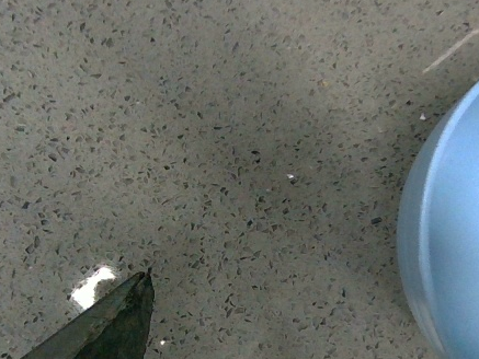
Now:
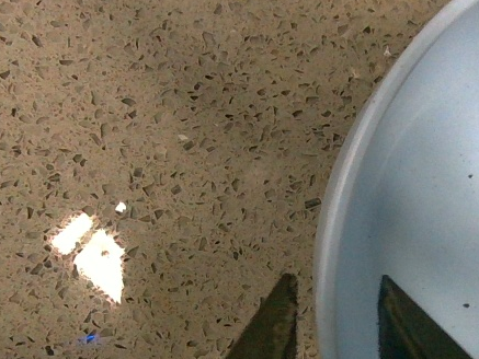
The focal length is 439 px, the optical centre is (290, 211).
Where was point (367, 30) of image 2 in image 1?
[408, 102]
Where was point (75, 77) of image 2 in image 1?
[222, 137]
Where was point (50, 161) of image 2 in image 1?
[207, 191]
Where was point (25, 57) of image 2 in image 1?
[193, 125]
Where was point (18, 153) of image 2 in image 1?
[187, 186]
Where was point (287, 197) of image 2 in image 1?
[359, 216]
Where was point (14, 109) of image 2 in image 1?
[185, 158]
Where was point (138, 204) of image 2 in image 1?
[262, 220]
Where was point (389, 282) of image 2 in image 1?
on the gripper
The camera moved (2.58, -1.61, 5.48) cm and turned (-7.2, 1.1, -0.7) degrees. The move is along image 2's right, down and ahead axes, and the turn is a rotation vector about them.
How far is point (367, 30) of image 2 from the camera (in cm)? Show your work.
Same point in image 1: (408, 102)
Lens distortion: small
With the camera's turn undone = (408, 102) rotated by (7.2, -1.1, 0.7) degrees = (405, 43)
Parallax in x = 405 - 367 = 38 px
Pixels from centre = 405 - 290 = 115 px
Depth = (focal length · move right - pixels from centre · move ahead) / parallax = (439 · 2.58 - 115 · 5.48) / 38 = (1132.62 - 630.2) / 38 = 502.42 / 38 = 13.2 cm
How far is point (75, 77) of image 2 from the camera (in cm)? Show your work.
Same point in image 1: (222, 137)
Lens distortion: small
With the camera's turn undone = (222, 137) rotated by (7.2, -1.1, 0.7) degrees = (212, 77)
Parallax in x = 212 - 75 = 137 px
Pixels from centre = 212 - 290 = -78 px
Depth = (focal length · move right - pixels from centre · move ahead) / parallax = (439 · 2.58 - (-78) · 5.48) / 137 = (1132.62 - (-427.44)) / 137 = 1560.06 / 137 = 11.4 cm
